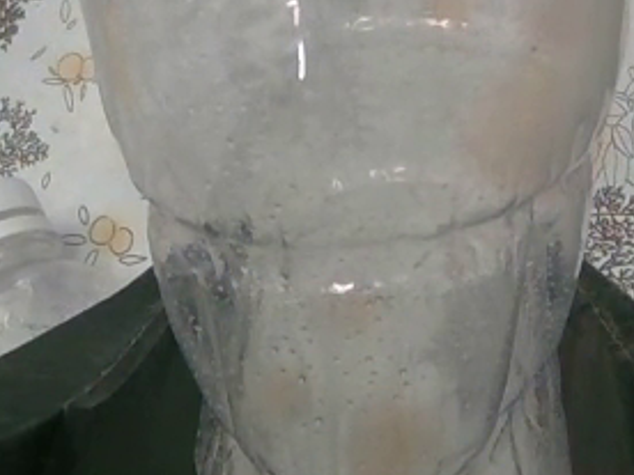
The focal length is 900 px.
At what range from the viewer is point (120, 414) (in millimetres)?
95

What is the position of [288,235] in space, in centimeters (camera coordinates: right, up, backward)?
(-0.3, 0.0, -10.7)

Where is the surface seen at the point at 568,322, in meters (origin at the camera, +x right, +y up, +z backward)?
(0.034, -0.011, -0.122)

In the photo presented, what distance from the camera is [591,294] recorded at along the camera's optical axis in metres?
0.111

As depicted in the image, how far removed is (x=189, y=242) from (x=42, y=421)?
0.125ft

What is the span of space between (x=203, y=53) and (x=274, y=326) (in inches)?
1.31

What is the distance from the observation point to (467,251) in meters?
0.107

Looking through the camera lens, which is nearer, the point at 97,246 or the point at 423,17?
the point at 423,17

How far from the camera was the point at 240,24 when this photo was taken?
0.329 ft

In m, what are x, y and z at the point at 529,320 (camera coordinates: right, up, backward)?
(0.027, -0.010, -0.114)

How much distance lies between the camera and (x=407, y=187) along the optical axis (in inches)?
4.11

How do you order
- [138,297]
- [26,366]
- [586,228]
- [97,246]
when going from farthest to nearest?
[97,246] → [586,228] → [138,297] → [26,366]

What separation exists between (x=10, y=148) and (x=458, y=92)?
251mm

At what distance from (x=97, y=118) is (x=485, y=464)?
231mm

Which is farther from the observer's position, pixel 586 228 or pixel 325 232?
pixel 586 228

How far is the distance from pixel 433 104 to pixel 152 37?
0.106ft

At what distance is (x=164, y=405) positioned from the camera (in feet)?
0.364

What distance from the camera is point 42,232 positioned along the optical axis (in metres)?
0.274

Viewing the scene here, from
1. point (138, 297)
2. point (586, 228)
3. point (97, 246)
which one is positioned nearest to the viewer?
point (138, 297)

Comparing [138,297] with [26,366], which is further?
[138,297]

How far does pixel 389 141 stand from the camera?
103mm

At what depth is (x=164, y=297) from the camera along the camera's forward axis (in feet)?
0.378
